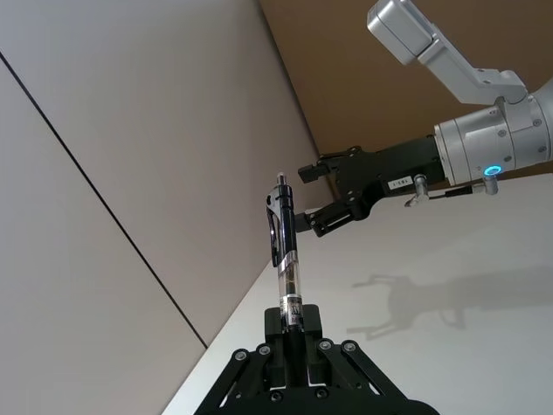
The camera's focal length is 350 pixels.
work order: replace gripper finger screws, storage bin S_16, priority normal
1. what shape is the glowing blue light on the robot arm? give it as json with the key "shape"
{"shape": "oval ring"}
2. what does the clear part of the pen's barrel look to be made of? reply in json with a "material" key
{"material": "clear plastic"}
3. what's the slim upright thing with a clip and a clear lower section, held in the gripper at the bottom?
a pen
4. From where the camera stands, is pixel x=467, y=300 or the pen @ x=284, y=251 closer?
pen @ x=284, y=251
5. What's the range from the camera to pixel x=195, y=149 in metres? Digits only.
0.591
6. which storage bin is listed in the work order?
S_16
